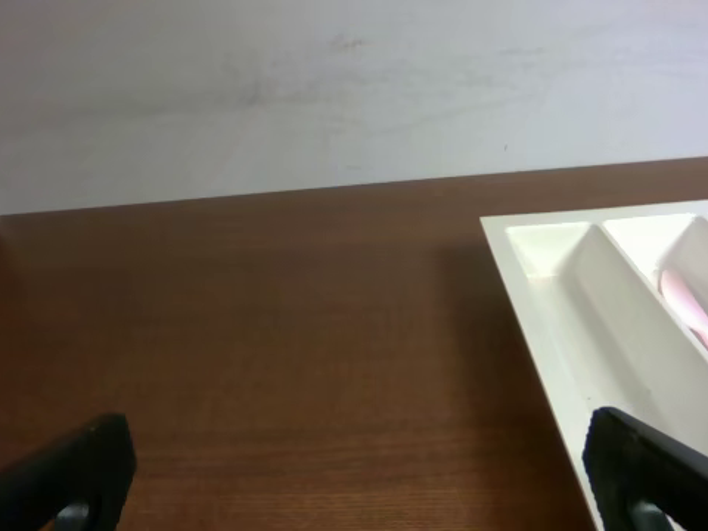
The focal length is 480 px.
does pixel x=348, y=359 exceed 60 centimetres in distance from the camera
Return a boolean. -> false
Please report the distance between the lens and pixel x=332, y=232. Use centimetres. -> 52.1
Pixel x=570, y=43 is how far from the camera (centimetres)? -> 52.2
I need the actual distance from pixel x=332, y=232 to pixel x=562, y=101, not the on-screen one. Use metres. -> 0.313
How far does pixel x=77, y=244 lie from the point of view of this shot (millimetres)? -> 564
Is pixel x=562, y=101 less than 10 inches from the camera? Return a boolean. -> false
